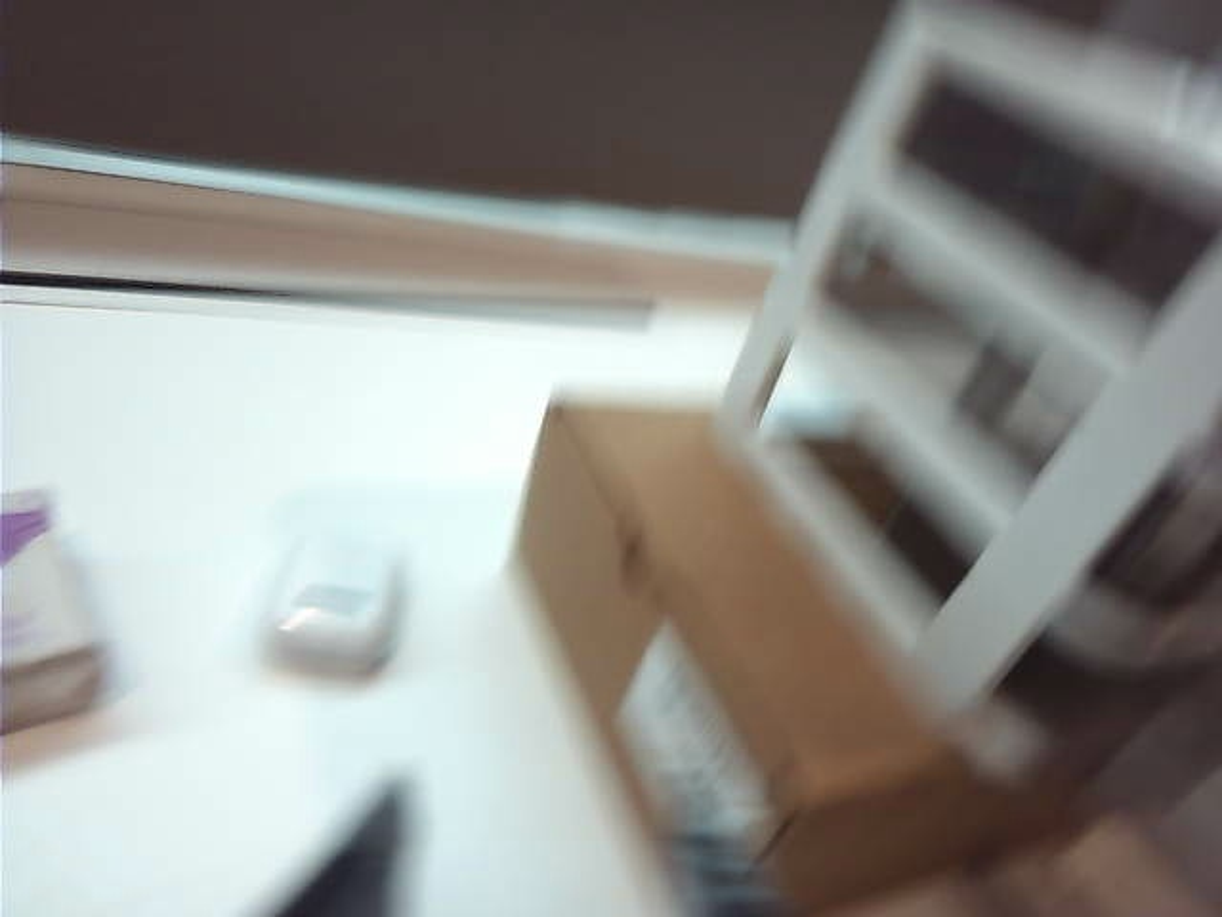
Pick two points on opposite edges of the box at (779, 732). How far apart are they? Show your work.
Physical size ≈ 18.8 cm
Edge pixels: (535, 465), (912, 878)
Size in the image = sqrt((912 - 535)^2 + (878 - 465)^2) = 559 px
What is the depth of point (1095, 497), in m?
0.186
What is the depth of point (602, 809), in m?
0.281
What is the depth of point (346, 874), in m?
0.080
